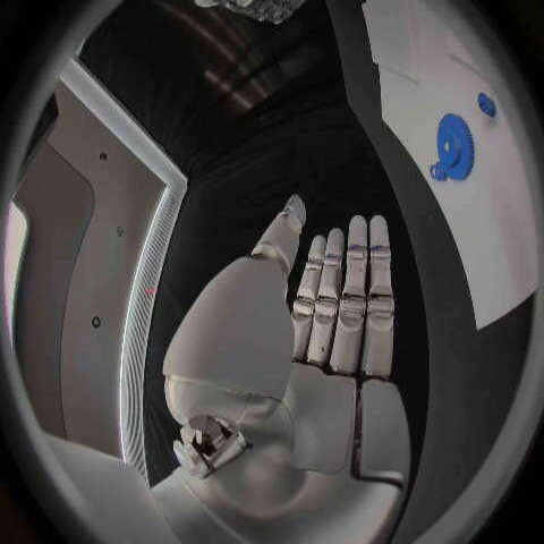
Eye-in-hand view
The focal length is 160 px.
Find the depth of the spot at 211,257. Measure in m. Leave out the unit.
=> 1.02
How much distance lies between the spot at 300,142 and the spot at 217,150, point to point? Measure in m. Leave out the unit.
=> 0.92
Length of the straight line joining the spot at 155,170 and the spot at 211,257? Measure in m. Leave out the unit.
=> 1.47
From where the camera is, is the spot at 189,200 the more distant one compared to the spot at 300,142? Yes or no?
=> Yes
What is the depth value of the spot at 155,170? Measure in m. Leave out the unit.
=> 1.43
Say the depth of the spot at 179,160. Measure in m. Leave out the unit.
=> 1.48
how much deeper in the frame is the spot at 217,150 than the spot at 224,245
Measure in m. Leave out the unit.
=> 0.31
How much distance lies between the spot at 179,160 and the spot at 189,200, point to point? Measure in m. Leave out the unit.
=> 0.51
